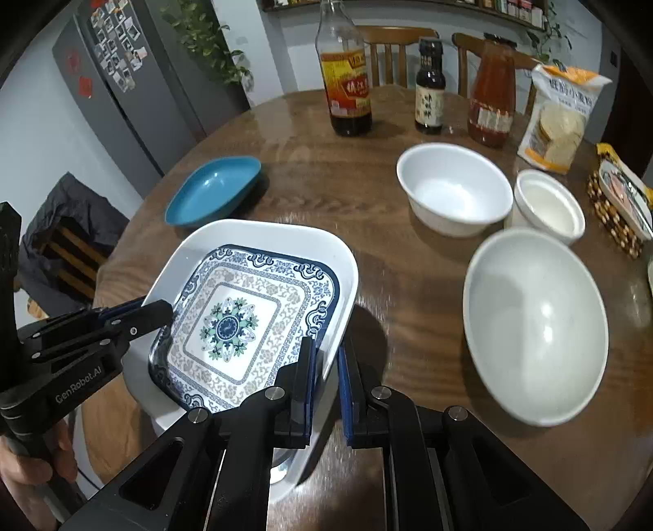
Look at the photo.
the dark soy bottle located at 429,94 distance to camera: 0.257 m.
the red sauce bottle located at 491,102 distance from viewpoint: 0.224 m.
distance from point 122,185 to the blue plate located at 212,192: 1.682 m.
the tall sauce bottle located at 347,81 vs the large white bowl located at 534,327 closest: The large white bowl.
